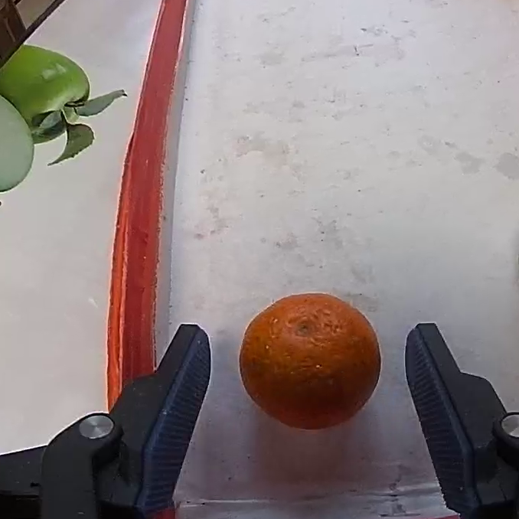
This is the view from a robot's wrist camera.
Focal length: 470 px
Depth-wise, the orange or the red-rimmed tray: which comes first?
The orange.
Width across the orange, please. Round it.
Roughly 4 cm.
